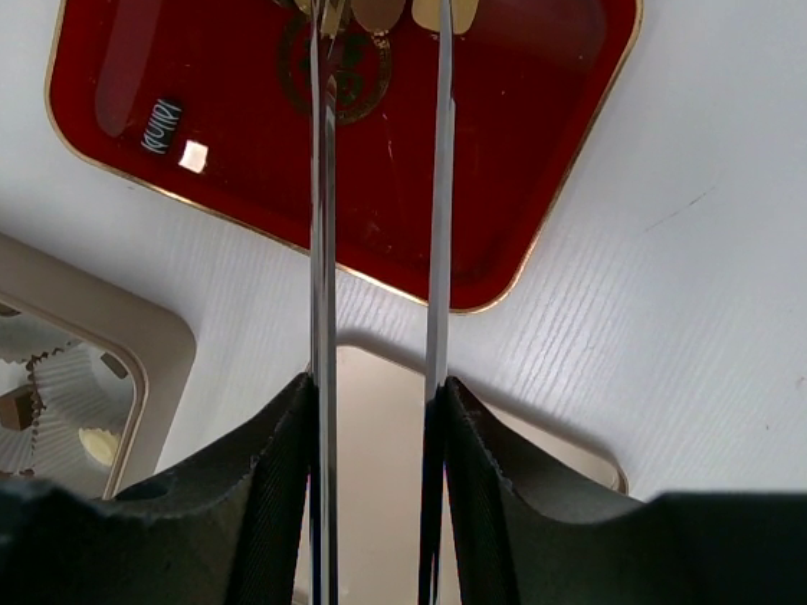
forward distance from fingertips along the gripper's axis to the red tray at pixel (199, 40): 7.4 inches.
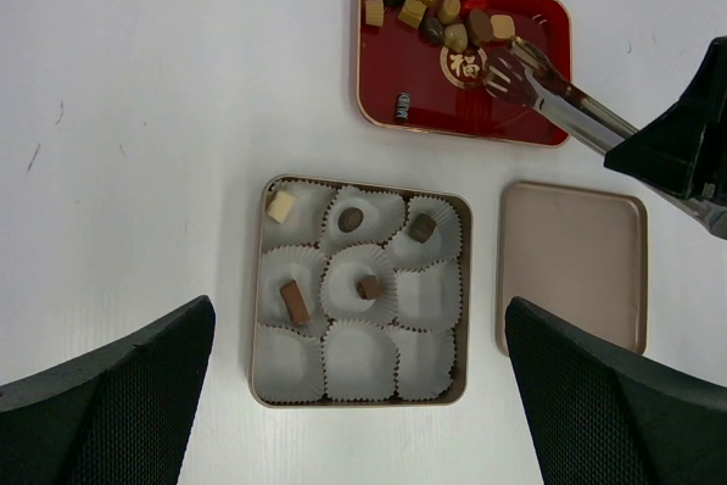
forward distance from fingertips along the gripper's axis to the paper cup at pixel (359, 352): 4.6 inches.
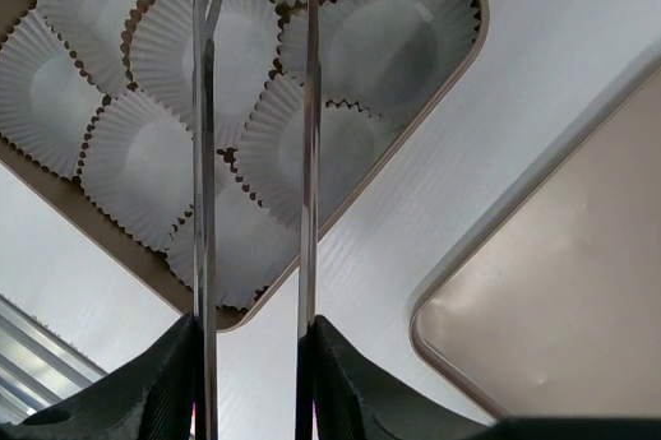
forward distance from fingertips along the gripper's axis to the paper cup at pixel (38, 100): 6.5 inches.
